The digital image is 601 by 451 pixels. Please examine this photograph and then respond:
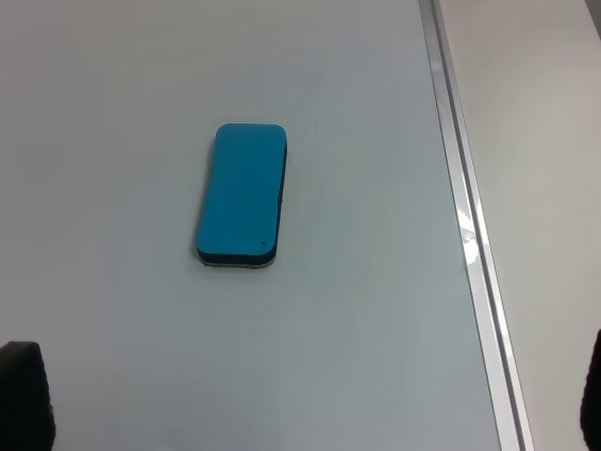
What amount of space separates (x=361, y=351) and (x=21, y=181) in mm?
260

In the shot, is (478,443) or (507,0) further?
(507,0)

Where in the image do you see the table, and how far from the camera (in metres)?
(560,191), 0.459 metres

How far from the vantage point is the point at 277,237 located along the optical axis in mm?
424

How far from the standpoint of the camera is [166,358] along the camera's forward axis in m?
0.387

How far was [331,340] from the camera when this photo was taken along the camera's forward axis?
396mm

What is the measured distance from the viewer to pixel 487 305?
414mm

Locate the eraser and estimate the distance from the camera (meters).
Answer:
(240, 195), 0.429 meters

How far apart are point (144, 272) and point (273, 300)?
8.6 cm

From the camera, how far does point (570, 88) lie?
1.682 feet

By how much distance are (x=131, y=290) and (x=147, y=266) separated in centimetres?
1.9

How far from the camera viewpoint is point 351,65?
20.53 inches

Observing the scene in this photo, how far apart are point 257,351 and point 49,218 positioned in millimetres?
170

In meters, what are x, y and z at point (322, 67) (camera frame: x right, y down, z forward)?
(0.018, -0.126, 0.520)

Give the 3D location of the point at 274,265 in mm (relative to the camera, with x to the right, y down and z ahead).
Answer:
(-17, 26, 424)

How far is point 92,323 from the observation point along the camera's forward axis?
1.306 ft

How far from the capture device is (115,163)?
1.519ft

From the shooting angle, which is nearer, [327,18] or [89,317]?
[89,317]
